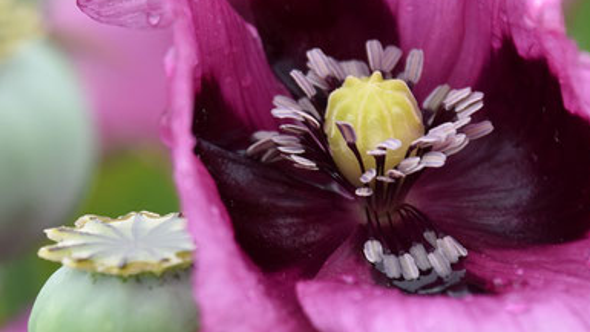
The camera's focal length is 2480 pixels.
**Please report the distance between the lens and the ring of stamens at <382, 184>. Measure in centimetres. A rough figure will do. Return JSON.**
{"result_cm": 33}

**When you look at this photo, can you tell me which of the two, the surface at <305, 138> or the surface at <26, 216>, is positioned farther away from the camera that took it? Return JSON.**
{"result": "surface at <26, 216>"}

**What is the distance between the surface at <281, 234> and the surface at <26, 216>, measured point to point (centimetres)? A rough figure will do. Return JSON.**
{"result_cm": 12}

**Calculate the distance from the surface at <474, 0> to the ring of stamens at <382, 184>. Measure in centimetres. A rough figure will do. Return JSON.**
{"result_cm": 3}

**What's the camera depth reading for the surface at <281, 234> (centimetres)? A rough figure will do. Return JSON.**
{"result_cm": 33}

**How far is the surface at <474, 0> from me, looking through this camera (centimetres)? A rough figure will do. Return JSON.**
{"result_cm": 33}

